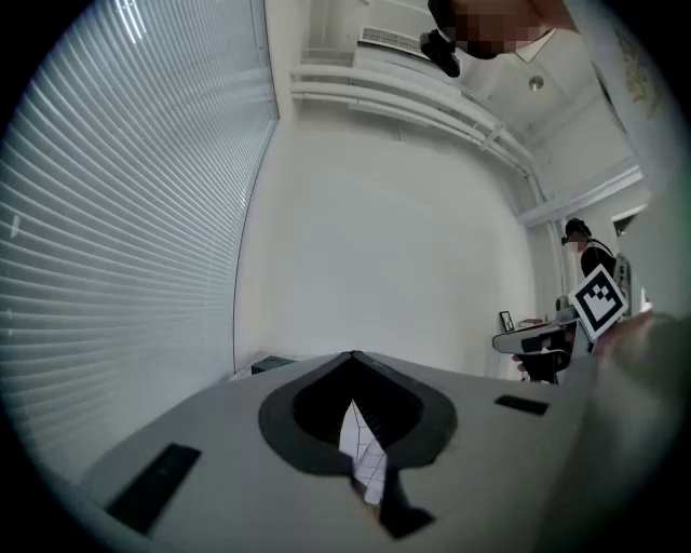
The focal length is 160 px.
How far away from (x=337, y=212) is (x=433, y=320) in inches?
41.66

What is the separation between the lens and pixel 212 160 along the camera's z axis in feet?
1.432

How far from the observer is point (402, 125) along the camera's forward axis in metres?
1.404

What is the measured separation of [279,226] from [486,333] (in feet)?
6.295

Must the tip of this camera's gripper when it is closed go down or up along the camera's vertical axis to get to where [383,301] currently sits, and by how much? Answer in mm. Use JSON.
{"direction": "down", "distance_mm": 133}

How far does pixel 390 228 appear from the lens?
116.1cm

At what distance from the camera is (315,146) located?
120.3 centimetres

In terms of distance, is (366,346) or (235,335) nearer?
(235,335)

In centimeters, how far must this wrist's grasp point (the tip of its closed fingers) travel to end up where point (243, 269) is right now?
85.2

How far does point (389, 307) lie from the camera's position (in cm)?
107.1

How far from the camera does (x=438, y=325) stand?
1.099 meters

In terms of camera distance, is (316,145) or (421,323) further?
(316,145)

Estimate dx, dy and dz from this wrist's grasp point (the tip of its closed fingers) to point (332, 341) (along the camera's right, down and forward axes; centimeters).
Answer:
(-10.4, 37.8, 88.0)

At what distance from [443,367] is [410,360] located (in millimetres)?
316

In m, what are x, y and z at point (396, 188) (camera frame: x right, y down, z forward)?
(0.412, -0.712, 1.231)

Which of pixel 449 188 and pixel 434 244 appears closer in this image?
pixel 434 244

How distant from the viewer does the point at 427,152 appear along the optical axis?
137.0cm

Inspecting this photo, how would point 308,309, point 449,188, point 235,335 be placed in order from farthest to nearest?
point 449,188 > point 308,309 > point 235,335

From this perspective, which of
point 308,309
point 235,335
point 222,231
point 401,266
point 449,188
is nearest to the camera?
point 222,231

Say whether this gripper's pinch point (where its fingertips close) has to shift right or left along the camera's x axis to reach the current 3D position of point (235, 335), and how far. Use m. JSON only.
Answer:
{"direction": "left", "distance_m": 0.544}

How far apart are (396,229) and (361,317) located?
27.04 inches

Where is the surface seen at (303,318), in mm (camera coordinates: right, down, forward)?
(-272, 277, 991)

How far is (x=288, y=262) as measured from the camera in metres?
1.029

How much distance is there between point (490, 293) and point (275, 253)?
6.005 feet

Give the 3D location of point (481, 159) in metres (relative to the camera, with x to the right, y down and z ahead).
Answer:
(1.791, -1.540, 1.539)

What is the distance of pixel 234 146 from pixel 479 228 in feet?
6.452

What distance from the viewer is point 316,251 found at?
1064 mm
